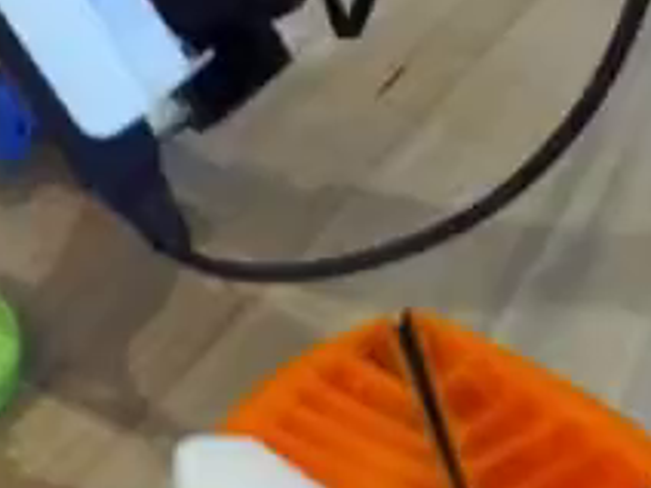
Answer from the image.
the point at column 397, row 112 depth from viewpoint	64 cm
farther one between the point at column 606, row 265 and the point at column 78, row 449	the point at column 606, row 265
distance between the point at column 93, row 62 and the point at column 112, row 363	15 cm
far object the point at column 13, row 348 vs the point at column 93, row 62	the point at column 13, row 348
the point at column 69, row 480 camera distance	37 cm
